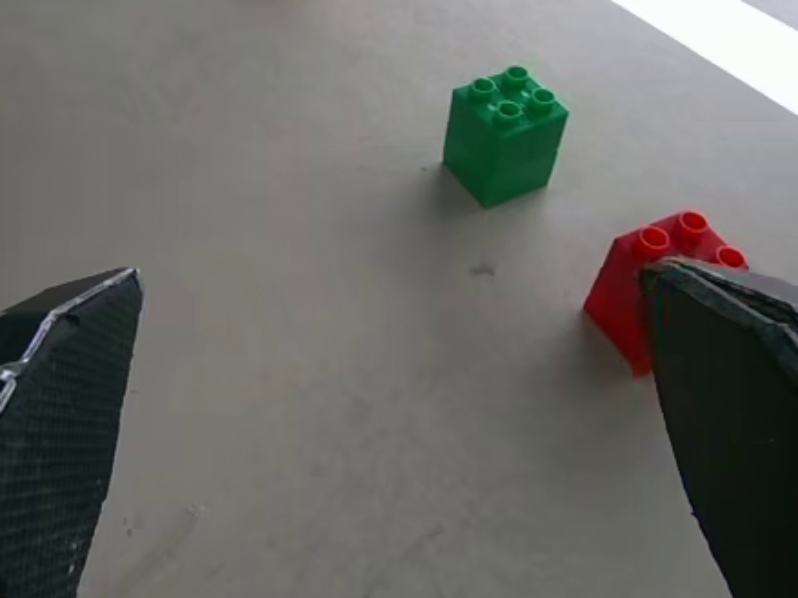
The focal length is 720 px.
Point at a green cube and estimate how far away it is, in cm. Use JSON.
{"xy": [506, 126], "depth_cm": 25.1}
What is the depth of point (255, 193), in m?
0.28
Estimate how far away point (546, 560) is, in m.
0.19
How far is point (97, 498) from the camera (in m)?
0.08
